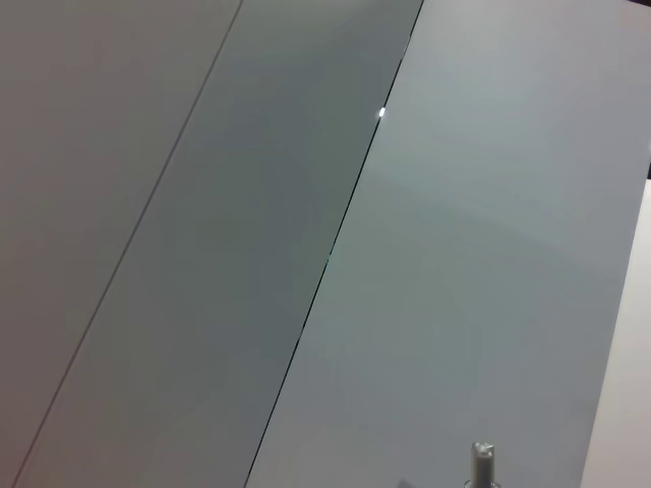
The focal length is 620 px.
**At what distance from the camera does pixel (115, 322) appear in mm?**
Around 499 mm

**How far is pixel (212, 169) from where the picture was taken in mm?**
Around 579 mm

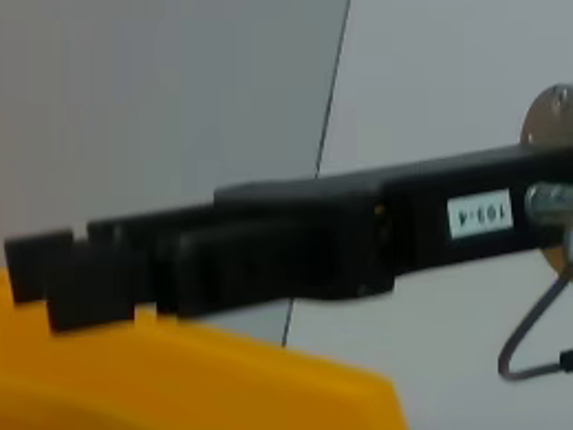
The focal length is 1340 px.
**At what distance from the camera does pixel (71, 122) appear in mm?**
Around 601 mm

**How far is pixel (563, 391) from where the picture was taken in mm?**
Around 844 mm

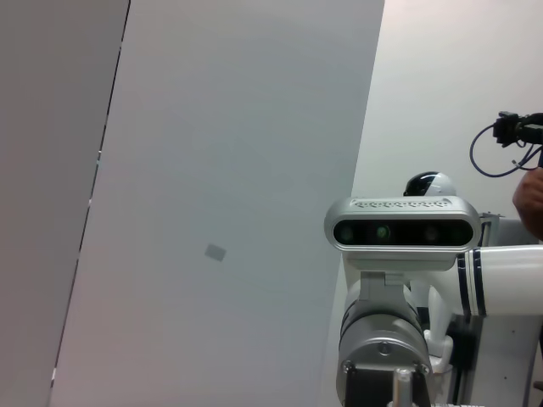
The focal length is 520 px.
**At what distance from the camera does pixel (326, 46) appear in mm?**
Around 830 mm

**How far is pixel (72, 217) from where the picture was taken in mm?**
Around 733 mm

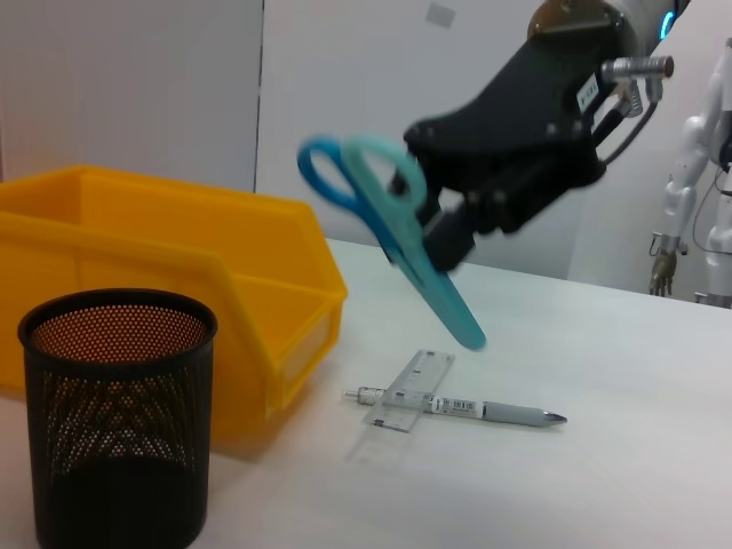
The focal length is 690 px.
**At what distance from the camera does pixel (153, 440) appear in mm?**
Around 298 mm

**How far is pixel (162, 103) from where the picture was taken in mm?**
Around 620 mm

